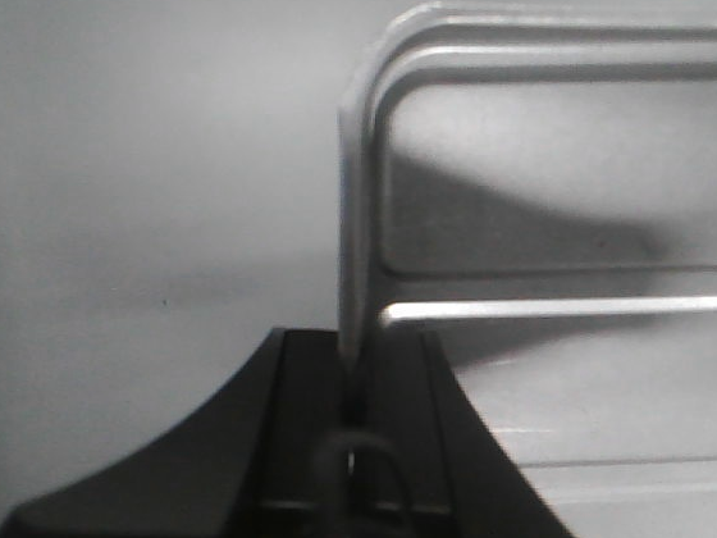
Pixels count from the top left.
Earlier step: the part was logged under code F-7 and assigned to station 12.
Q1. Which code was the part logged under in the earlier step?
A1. The part was logged under code F-7.

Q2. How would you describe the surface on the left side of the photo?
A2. A plain, smooth grey surface

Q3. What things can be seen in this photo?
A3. A dark gripper, a plain grey surface, and a grey object with a rounded corner and raised edges are in view.

Q4. Could you estimate how far the rib at pixel [571, 306] is from the camera, in cm?
A4. About 15.4 centimeters

Q5. Say the depth of pixel [560, 422]. (Unit: cm)
A5. About 16.8 centimeters

Q6. Tell me the distance from the viewpoint to pixel [461, 217]. (Unit: cm)
A6. About 14.4 centimeters

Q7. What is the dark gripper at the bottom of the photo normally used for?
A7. Grasping and holding objects

Q8. What distance separates pixel [683, 297] from the camera, in cm?
A8. About 15.7 centimeters

